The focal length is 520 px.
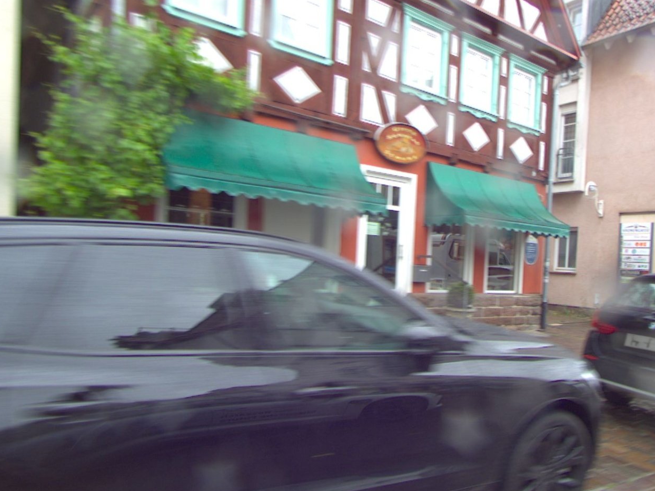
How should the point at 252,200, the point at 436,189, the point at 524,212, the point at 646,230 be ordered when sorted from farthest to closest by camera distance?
1. the point at 646,230
2. the point at 524,212
3. the point at 436,189
4. the point at 252,200

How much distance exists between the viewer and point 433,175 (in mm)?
9364

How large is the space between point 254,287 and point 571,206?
14.5m

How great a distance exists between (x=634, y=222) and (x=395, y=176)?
754 cm

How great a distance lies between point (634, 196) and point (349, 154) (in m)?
9.10

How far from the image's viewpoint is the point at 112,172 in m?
6.21

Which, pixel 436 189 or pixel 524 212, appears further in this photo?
pixel 524 212

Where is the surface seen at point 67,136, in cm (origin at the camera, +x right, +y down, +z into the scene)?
(-299, -120, 629)

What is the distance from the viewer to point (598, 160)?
14104mm

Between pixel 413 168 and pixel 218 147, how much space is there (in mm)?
3819

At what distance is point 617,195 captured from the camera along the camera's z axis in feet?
44.7

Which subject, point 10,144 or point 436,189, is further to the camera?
point 436,189

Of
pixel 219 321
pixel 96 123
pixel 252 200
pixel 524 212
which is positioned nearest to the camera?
pixel 219 321

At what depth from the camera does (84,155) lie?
632 centimetres

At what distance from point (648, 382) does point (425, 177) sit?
556 cm

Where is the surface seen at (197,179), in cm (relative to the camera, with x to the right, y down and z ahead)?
(-150, -73, 622)

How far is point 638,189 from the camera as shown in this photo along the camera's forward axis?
43.2ft

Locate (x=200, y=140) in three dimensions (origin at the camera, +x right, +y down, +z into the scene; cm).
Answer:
(-164, -131, 695)

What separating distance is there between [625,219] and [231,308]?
1396 cm

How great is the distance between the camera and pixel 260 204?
775cm

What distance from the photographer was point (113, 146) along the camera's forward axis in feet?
20.3

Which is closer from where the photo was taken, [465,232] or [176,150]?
[176,150]

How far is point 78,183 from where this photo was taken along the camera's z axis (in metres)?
6.23
